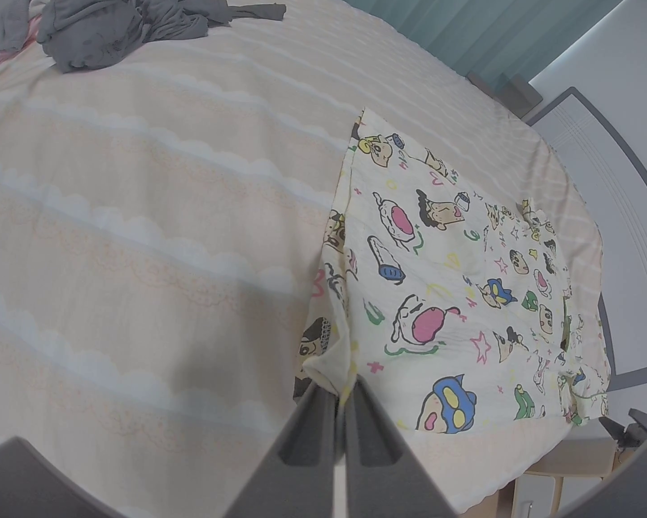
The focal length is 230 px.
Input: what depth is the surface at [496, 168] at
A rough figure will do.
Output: 16 inches
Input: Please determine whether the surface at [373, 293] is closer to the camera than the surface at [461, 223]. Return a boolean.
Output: True
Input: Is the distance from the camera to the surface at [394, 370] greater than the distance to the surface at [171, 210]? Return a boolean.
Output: False
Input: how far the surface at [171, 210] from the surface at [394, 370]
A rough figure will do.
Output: 6 inches
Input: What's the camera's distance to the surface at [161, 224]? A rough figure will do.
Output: 5 inches
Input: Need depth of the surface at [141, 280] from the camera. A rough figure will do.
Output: 4 inches
